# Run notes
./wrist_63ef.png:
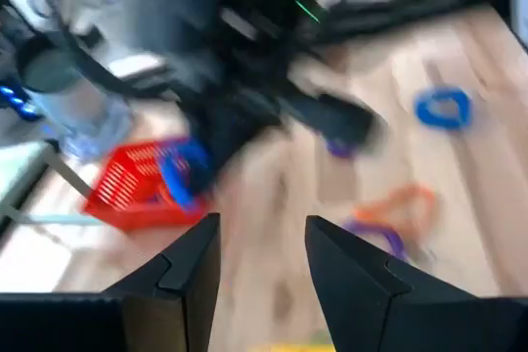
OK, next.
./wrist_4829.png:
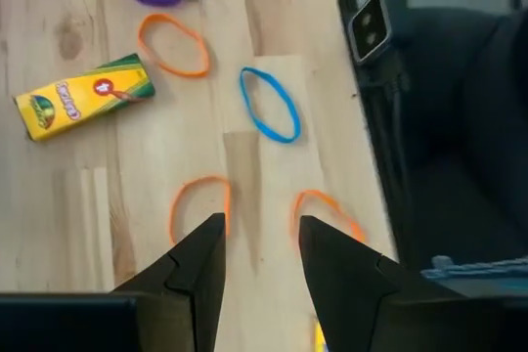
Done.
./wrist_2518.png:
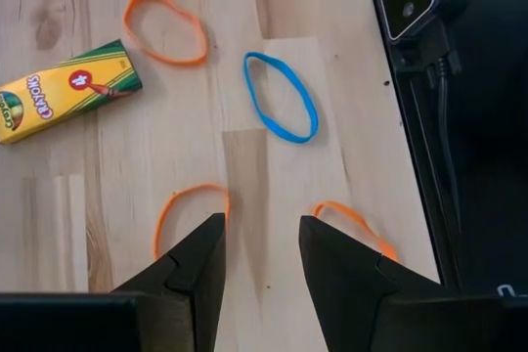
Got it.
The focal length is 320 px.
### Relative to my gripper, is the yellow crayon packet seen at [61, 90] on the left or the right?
left

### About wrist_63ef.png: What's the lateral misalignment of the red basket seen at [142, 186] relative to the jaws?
143 mm to the left

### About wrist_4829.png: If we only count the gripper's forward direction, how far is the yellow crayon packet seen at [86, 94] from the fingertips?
152 mm

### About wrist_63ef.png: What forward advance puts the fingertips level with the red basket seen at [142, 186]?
326 mm

